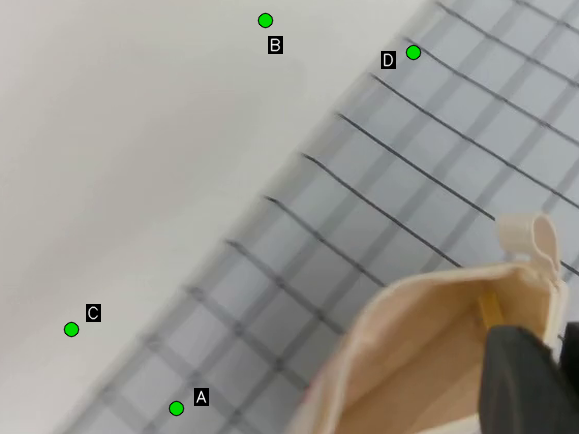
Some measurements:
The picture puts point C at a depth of 16.1 inches.
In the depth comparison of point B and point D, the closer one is point B.
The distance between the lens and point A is 18.4 inches.
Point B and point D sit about 8.8 inches from each other.
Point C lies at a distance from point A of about 4.2 inches.
